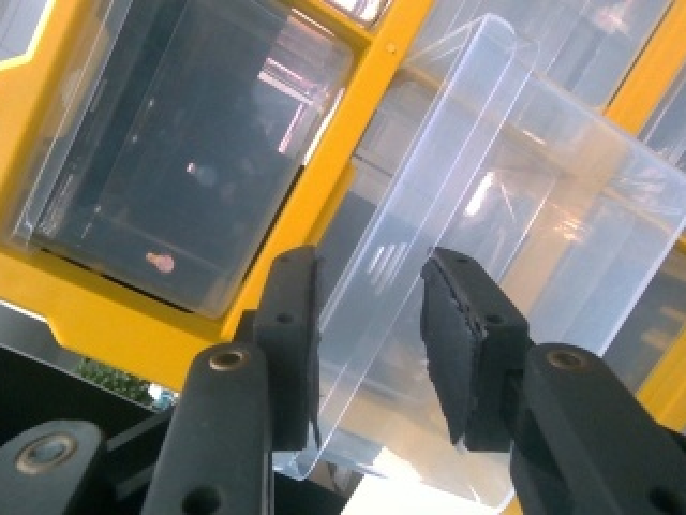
(1) Depth estimate for point column 215, row 222, please.
Solution: ~0.170 m.
(2) Compute the depth of point column 82, row 108 in camera coordinates.
Solution: ~0.144 m.
(3) Looking at this photo, would you say point column 472, row 89 is nearer to the camera than point column 275, row 183?
Solution: Yes.
(4) Which of point column 515, row 333 and point column 37, row 280 is at the greater distance from the camera?
Solution: Point column 37, row 280.
(5) What's the 3D distance point column 515, row 333 to point column 163, row 310?
Solution: ~0.133 m.
(6) At what distance from the camera does point column 163, row 310 appear?
Solution: ~0.168 m.
(7) Between point column 215, row 222 and point column 82, row 108, what's the distance?
Solution: ~0.056 m.
